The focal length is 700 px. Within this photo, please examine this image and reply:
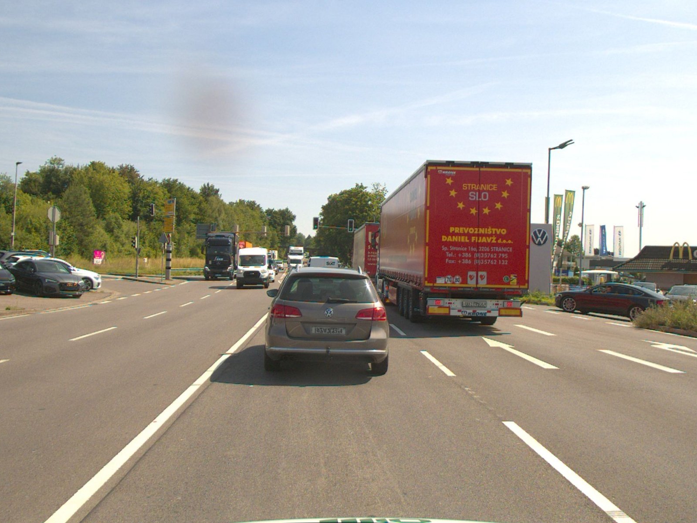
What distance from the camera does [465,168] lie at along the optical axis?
16.8 metres

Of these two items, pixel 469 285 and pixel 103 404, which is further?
pixel 469 285

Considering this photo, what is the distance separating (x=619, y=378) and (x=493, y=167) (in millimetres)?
7745

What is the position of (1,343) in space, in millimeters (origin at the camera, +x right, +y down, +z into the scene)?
(-6695, 1504, 13498)

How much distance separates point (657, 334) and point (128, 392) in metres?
13.4

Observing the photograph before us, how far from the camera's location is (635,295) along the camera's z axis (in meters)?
27.5

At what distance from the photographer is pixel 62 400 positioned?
791 cm

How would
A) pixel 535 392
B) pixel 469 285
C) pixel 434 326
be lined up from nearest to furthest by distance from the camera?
pixel 535 392
pixel 469 285
pixel 434 326

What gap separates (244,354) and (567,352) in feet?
19.7

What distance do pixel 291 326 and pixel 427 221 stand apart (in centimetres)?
833

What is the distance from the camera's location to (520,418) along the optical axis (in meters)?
7.29

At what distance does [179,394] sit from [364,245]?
34.5m

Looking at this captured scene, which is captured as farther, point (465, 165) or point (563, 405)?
point (465, 165)

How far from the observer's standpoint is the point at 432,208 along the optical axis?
16.6 m

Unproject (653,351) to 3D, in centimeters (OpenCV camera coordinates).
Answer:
(586, 164, 1360)

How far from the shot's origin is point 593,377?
33.1ft

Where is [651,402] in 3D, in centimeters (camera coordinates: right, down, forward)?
(352, 157, 825)

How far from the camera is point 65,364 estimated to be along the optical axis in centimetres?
1088

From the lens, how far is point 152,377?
9.42m

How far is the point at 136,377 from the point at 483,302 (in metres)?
9.93

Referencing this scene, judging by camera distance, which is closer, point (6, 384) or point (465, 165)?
point (6, 384)

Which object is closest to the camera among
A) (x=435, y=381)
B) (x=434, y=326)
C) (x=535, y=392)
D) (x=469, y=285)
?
(x=535, y=392)

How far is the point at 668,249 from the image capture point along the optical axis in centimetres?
5206
